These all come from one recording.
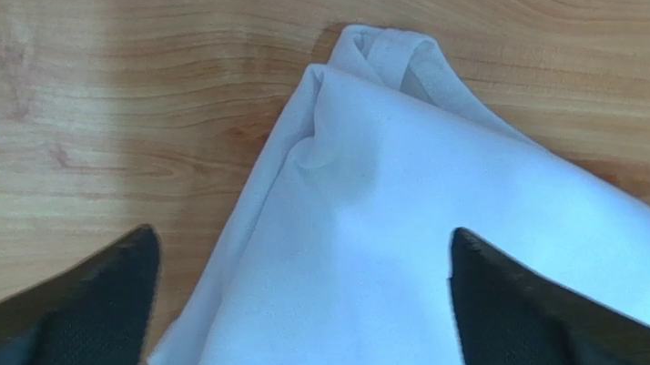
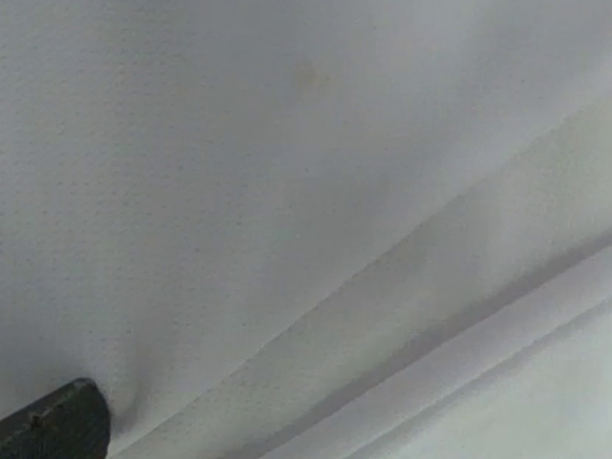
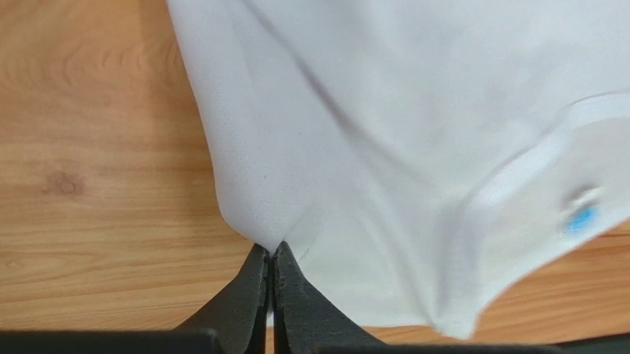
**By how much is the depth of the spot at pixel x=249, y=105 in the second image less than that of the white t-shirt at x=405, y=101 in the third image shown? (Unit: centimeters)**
7.0 cm

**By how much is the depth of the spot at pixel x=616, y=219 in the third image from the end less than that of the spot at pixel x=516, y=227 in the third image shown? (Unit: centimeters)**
3.4 cm

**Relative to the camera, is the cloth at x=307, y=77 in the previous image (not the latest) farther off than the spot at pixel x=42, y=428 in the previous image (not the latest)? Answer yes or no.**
Yes

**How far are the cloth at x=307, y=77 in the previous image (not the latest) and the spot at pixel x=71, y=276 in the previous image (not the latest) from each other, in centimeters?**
4.7 cm

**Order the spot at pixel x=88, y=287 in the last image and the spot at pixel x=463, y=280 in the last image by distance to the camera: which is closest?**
The spot at pixel x=88, y=287 in the last image

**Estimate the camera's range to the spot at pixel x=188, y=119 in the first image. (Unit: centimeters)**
20.2 cm

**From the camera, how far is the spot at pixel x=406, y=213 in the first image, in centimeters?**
19.5 cm

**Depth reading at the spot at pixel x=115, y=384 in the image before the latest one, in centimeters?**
15.6 cm

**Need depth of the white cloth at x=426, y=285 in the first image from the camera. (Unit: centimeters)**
20.7 cm

